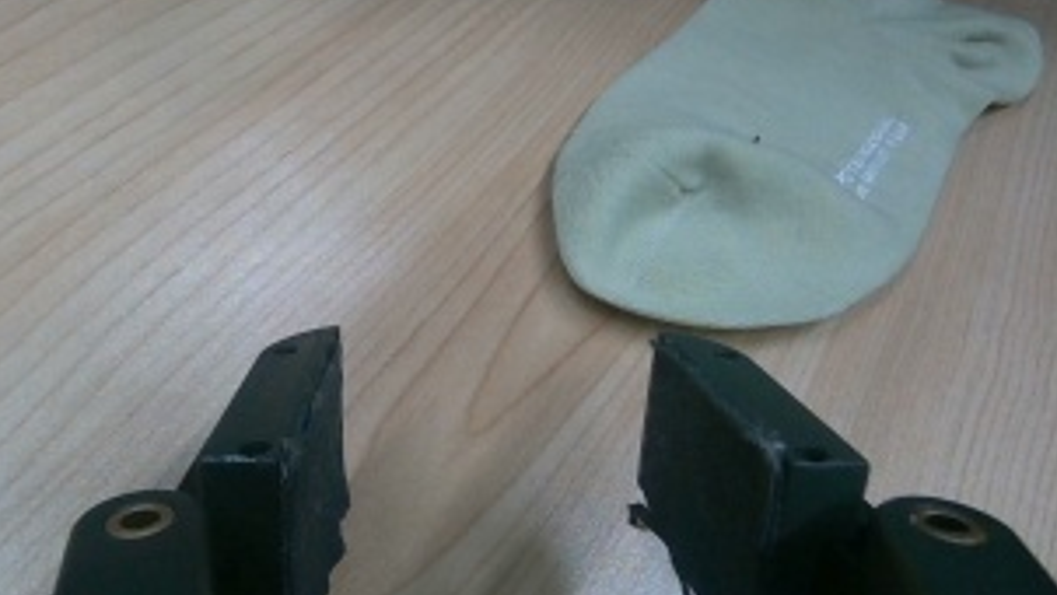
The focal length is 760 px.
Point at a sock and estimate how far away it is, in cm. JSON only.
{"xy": [754, 159], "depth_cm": 15.6}
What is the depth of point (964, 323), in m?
0.164
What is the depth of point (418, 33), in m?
0.183
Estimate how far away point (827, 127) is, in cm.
18.7
